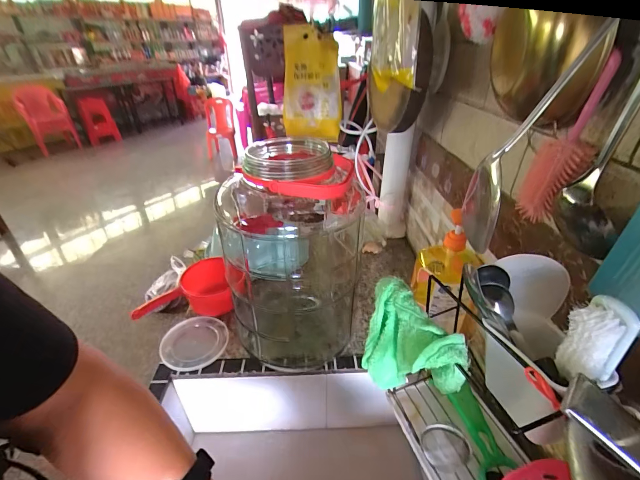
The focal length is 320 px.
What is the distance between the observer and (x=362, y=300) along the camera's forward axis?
2.603 feet

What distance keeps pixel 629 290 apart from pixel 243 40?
1.253 m

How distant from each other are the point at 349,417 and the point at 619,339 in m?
0.550

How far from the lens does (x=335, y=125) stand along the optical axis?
1.097 meters

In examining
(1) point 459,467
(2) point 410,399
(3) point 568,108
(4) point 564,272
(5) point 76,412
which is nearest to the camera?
(5) point 76,412

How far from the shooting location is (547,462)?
1.107 ft

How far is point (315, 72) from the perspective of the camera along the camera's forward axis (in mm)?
1058

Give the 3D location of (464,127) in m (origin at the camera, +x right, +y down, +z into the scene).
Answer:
(0.279, -0.217, 0.620)

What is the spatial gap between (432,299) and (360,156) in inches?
28.62

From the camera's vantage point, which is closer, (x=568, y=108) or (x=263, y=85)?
(x=568, y=108)

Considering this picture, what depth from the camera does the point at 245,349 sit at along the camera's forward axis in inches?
25.42

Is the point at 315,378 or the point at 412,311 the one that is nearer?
the point at 412,311

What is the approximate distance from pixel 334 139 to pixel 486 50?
70.2 centimetres

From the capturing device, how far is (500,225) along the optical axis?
0.501 meters

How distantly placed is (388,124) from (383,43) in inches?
8.26

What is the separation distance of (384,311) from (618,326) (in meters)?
0.230

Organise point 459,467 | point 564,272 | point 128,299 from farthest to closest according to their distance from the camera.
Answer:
point 128,299, point 459,467, point 564,272

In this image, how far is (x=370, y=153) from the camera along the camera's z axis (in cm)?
119.6

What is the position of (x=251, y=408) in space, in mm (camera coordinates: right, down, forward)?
(-145, 354, 664)

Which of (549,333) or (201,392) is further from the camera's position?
(201,392)

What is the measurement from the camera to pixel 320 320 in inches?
28.05

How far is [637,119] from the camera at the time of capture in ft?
0.974

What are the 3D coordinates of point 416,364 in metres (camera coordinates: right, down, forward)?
(0.104, 0.135, 0.345)
